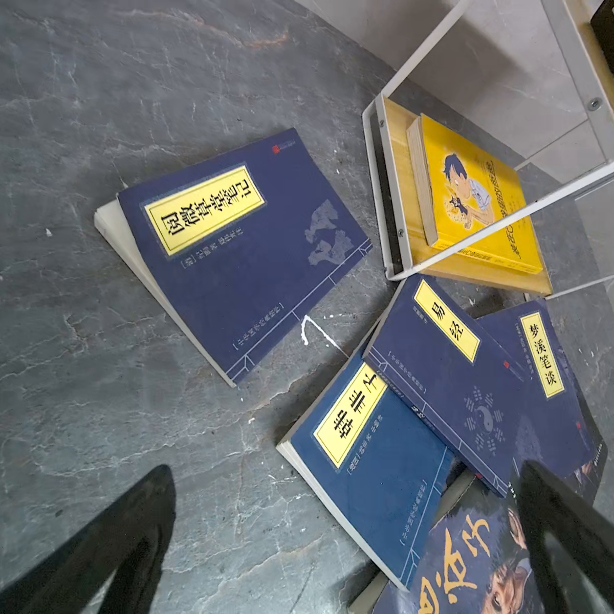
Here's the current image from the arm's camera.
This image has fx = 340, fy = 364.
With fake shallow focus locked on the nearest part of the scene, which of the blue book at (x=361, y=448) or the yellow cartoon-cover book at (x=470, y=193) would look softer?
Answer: The yellow cartoon-cover book
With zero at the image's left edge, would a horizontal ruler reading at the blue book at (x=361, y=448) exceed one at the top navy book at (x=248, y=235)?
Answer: Yes
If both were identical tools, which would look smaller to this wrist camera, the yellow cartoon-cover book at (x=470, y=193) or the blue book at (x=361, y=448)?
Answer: The yellow cartoon-cover book
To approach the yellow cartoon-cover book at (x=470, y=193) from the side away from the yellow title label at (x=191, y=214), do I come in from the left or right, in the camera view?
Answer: Right
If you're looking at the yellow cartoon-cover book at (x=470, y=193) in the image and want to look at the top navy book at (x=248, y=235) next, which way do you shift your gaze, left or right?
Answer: Left
